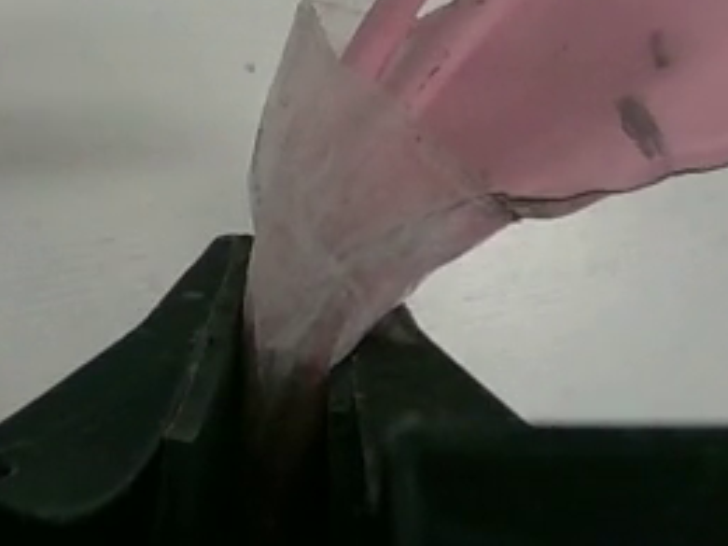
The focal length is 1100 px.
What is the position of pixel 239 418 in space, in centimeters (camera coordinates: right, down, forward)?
(-1.3, 1.4, 11.3)

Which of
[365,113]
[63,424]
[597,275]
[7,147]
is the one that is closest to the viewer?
[63,424]

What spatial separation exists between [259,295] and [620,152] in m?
0.038

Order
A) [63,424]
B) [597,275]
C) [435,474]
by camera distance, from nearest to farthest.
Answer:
[435,474] < [63,424] < [597,275]

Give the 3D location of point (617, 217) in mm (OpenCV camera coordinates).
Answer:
(103, -25, 459)

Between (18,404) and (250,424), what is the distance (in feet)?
0.953

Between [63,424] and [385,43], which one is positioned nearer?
[63,424]

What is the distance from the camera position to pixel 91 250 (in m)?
0.386

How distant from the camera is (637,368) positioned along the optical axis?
0.463m

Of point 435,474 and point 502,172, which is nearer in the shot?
point 435,474

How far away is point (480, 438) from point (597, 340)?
430 mm

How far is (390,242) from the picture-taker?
0.106m

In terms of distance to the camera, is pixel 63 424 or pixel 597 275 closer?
pixel 63 424

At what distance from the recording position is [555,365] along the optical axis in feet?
1.478

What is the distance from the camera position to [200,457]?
0.092 meters

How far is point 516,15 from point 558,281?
346 mm

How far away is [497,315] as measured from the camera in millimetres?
441

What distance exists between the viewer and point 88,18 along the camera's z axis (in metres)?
0.383

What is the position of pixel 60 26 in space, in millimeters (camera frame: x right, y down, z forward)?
(-109, -88, 379)

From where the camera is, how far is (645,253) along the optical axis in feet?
1.523

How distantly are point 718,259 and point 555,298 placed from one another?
8.0cm

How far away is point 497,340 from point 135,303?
143mm

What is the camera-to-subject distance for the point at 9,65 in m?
0.374
